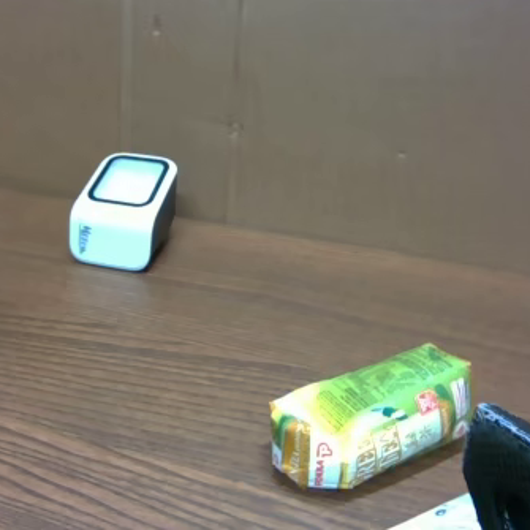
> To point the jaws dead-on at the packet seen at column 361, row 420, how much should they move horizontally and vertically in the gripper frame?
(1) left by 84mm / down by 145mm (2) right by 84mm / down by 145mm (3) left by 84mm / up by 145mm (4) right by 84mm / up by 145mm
(2)
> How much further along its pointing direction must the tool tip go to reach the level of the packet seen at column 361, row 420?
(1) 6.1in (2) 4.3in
(1)
